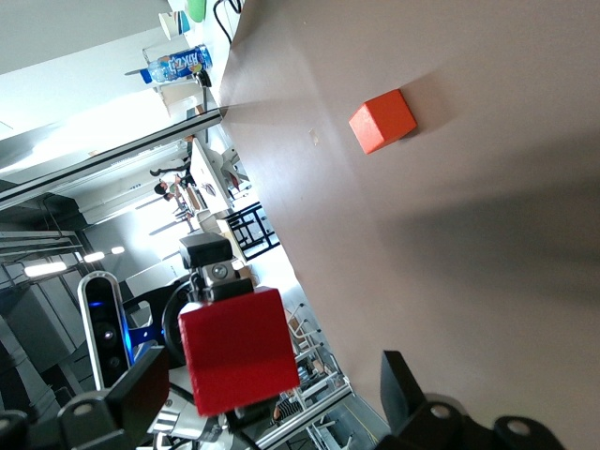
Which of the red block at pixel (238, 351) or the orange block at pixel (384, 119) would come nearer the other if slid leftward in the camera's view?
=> the orange block
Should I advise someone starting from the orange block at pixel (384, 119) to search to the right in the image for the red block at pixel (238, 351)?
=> no
